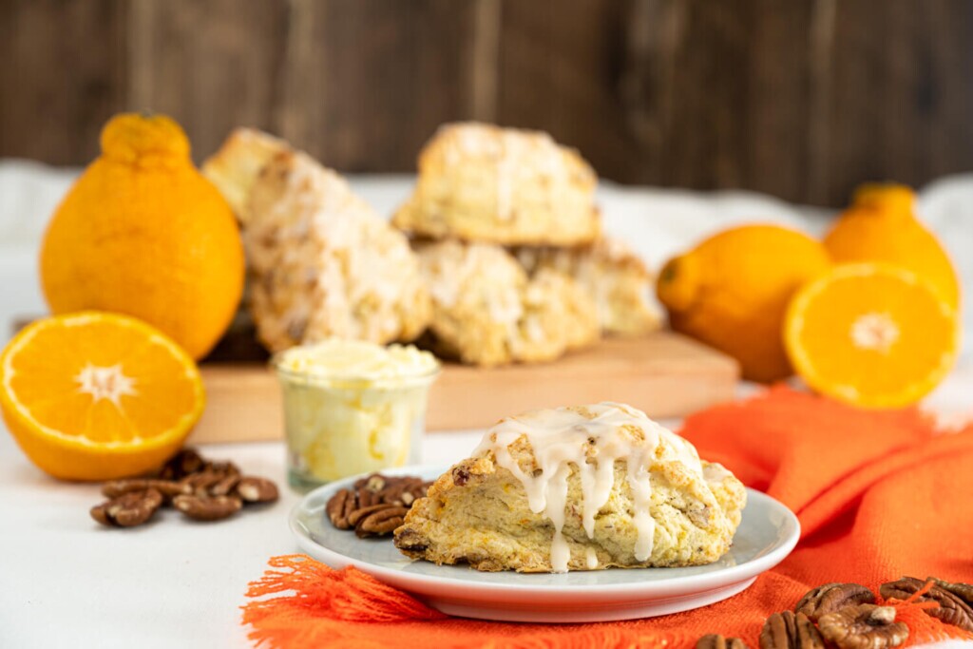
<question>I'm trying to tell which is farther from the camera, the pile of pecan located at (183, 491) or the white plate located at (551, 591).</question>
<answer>pile of pecan</answer>
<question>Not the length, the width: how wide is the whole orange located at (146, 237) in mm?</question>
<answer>88</answer>
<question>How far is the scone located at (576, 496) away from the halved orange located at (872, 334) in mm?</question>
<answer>368</answer>
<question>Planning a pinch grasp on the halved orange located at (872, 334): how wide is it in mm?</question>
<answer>90</answer>
